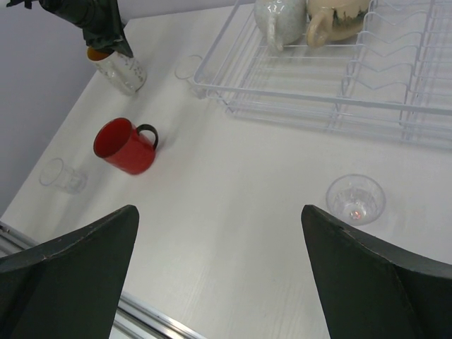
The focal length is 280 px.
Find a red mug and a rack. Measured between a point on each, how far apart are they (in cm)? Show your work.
Red mug: at (132, 144), depth ~ 50.8 cm
Rack: at (380, 82), depth ~ 45.0 cm
Difference in the image plane ~ 43.6 cm
Depth difference = 50.8 - 45.0 = 5.8 cm
Straight-line distance = sqrt(difference in the image plane**2 + depth difference**2) = sqrt(43.6**2 + 5.8**2) = 44.0 cm
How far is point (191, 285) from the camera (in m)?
0.420
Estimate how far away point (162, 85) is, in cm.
67.3
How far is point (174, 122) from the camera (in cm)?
59.7
